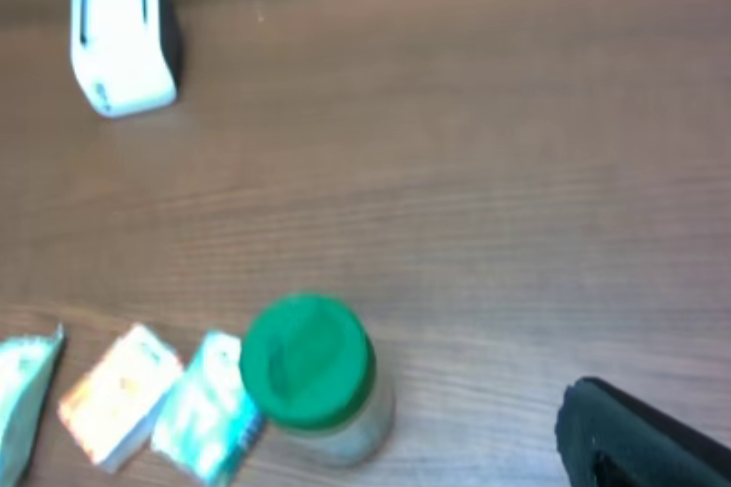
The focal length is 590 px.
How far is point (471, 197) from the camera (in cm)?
40.9
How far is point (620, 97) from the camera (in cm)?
42.2
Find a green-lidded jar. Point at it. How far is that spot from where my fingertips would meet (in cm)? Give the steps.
Where the fingertips would meet: pixel (281, 406), depth ≈ 9.5 cm
Green-lidded jar: pixel (317, 384), depth ≈ 27.6 cm
Ahead = object depth - fingertip depth = 27.6 - 9.5 = 18.1 cm
Right of the fingertips ≈ 1.7 cm
Down from the fingertips ≈ 5.6 cm
Distance = √(ahead² + right² + down²) = √(18.1² + 1.7² + 5.6²) = 19.0 cm
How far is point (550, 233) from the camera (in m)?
0.376
